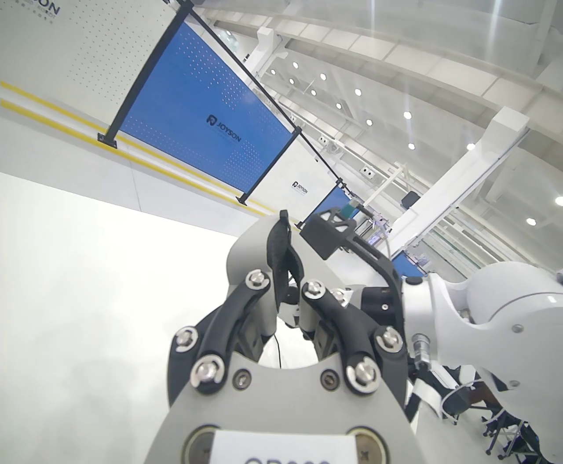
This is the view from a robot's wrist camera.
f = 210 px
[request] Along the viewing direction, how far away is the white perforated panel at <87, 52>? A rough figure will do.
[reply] About 110 cm.
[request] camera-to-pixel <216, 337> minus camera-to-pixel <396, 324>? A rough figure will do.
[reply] About -11 cm.
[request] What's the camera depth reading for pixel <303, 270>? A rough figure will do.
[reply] About 10 cm.
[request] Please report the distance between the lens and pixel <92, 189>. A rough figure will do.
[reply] About 119 cm.
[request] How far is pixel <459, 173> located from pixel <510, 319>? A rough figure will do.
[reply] About 595 cm.
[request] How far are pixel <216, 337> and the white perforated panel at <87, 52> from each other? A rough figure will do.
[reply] About 190 cm.
